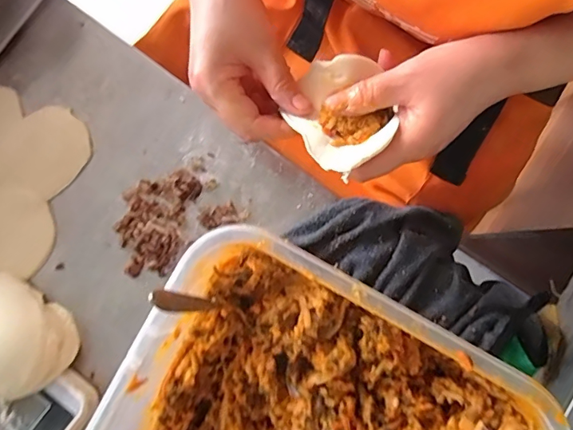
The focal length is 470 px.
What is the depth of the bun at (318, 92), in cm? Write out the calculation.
Endpoints: (310, 64), (382, 151)
True size ≈ 7.7 cm
Apparent size = √((382 - 310)² + (151 - 64)²) = 113 px
Distance from the camera = focal length · true size / apparent size = 470 · 7.7 / 113 = 32.0 cm
